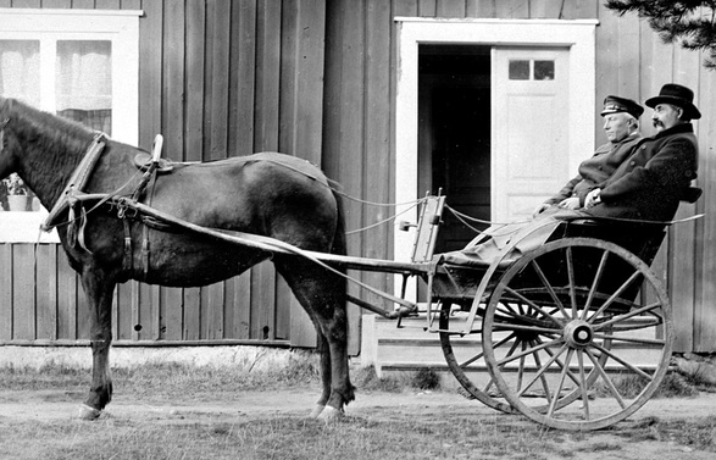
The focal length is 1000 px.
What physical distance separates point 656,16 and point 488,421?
9.70ft

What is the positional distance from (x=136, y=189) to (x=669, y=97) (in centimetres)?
361

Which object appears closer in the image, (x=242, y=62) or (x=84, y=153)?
(x=84, y=153)

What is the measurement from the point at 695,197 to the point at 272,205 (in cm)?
281

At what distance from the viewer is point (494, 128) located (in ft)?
31.5

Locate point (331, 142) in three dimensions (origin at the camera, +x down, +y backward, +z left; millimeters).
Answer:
(-837, -9468, 256)

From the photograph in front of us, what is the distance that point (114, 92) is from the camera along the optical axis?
30.2 feet

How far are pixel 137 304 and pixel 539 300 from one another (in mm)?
4289

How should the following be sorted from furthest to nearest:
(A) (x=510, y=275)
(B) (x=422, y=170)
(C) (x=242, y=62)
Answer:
(B) (x=422, y=170) → (C) (x=242, y=62) → (A) (x=510, y=275)

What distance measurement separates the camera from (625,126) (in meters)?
7.08

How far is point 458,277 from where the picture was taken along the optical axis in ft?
21.1

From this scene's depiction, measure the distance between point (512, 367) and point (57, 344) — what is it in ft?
13.6

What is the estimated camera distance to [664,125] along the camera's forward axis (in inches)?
260

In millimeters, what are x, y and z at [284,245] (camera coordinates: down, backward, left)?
(105, -6600, 485)

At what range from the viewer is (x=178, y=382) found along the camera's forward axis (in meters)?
8.82

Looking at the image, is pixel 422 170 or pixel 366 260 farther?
pixel 422 170

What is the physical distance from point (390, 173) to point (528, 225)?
3.23 m

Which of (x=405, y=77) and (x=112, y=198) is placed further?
(x=405, y=77)

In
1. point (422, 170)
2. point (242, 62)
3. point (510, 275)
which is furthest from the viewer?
point (422, 170)

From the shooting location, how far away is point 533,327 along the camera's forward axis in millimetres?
6350

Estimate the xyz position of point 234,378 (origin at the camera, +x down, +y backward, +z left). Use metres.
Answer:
(1.35, -9.08, 1.12)

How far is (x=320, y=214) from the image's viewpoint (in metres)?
6.95

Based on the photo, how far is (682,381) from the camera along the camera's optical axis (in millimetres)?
9296
